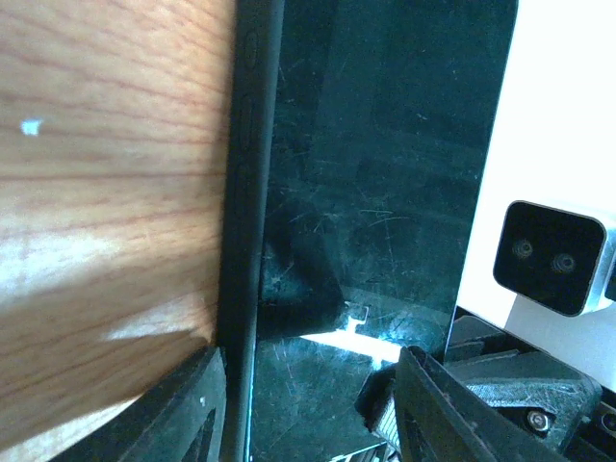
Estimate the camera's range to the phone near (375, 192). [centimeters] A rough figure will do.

Along the camera's viewing axis, the phone near (375, 192) is 10 centimeters out.

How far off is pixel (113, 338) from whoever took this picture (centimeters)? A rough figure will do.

The estimated depth of pixel (113, 338) from the camera is 7 centimeters.

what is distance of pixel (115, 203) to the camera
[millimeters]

The distance from the camera to pixel (115, 203) is 62 millimeters.

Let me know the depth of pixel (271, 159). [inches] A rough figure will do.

The range from the camera to pixel (271, 159) is 3 inches.

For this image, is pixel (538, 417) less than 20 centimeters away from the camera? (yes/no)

yes

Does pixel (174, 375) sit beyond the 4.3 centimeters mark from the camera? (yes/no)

yes

